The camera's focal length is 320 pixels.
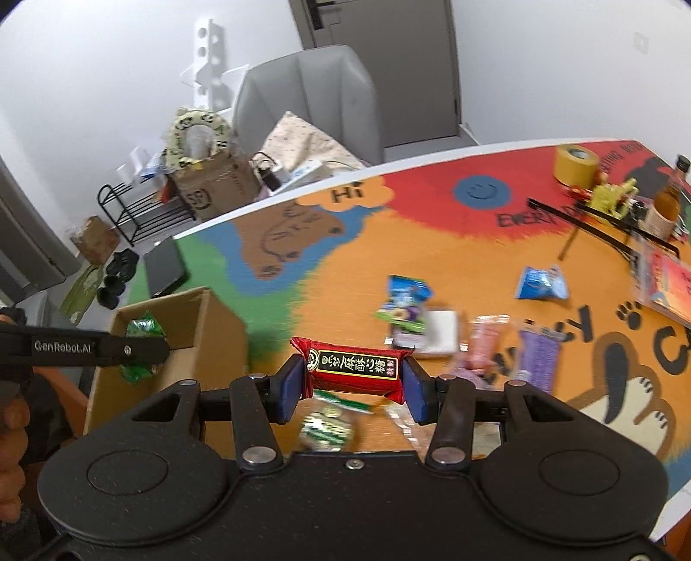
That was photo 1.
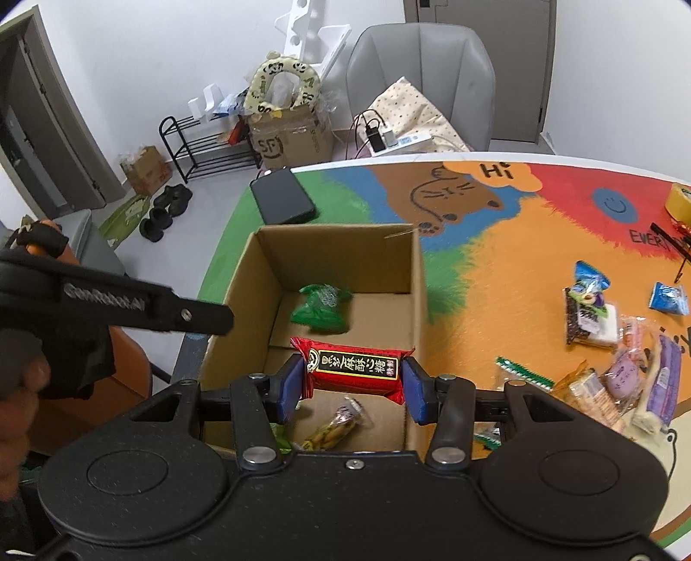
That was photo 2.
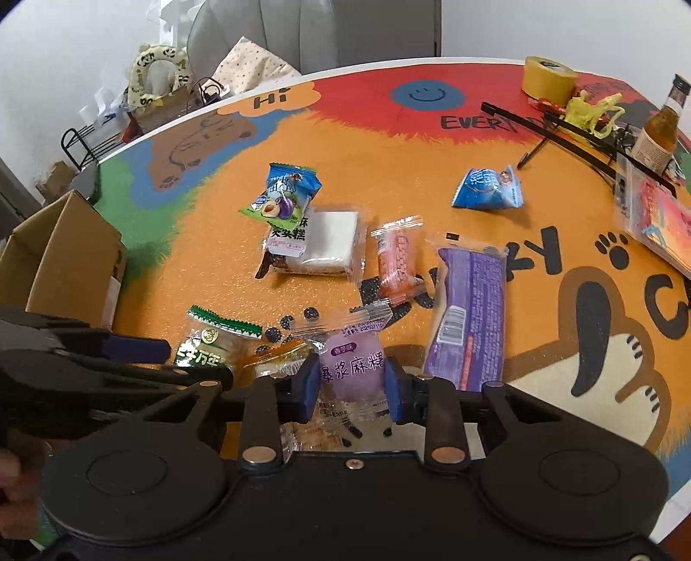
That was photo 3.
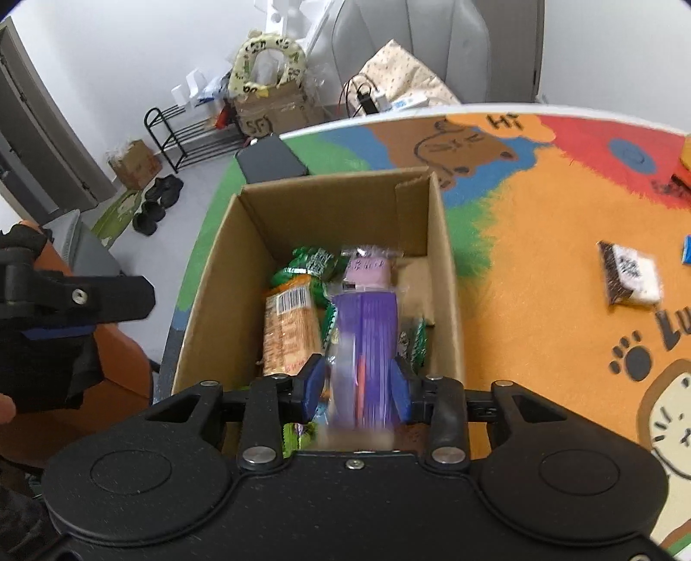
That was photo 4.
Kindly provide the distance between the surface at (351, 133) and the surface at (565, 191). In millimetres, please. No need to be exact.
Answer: About 311 mm.
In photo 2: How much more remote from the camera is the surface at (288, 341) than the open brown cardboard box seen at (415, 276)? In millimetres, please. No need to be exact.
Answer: About 86 mm.
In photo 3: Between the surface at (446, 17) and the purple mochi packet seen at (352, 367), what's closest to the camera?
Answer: The purple mochi packet seen at (352, 367).
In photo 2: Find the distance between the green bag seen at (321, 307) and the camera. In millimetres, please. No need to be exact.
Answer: About 315 mm.
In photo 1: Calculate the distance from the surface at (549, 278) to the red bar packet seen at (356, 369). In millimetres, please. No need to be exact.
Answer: About 285 mm.
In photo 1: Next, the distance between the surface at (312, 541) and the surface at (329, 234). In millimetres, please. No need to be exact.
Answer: About 454 mm.
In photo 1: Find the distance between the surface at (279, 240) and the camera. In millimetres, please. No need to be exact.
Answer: About 494 mm.
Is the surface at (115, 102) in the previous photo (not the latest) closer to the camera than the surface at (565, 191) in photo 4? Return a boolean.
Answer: False
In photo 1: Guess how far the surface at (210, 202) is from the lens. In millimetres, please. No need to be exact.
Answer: About 1766 mm.
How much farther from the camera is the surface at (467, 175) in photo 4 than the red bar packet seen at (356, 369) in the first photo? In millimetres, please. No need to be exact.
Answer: 220 mm.
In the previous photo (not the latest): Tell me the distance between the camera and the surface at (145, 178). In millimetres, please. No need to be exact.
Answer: About 359 mm.
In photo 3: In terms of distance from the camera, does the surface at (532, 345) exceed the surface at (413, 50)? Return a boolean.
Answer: False
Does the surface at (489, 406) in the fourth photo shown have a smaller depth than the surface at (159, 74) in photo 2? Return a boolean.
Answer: True
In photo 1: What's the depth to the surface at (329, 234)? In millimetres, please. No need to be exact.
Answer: About 475 mm.
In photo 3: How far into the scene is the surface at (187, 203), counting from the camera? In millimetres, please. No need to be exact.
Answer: About 311 mm.
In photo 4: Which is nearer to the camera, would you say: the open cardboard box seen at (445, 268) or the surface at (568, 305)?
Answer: The open cardboard box seen at (445, 268).
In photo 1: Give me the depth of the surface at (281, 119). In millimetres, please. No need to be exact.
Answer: About 966 mm.
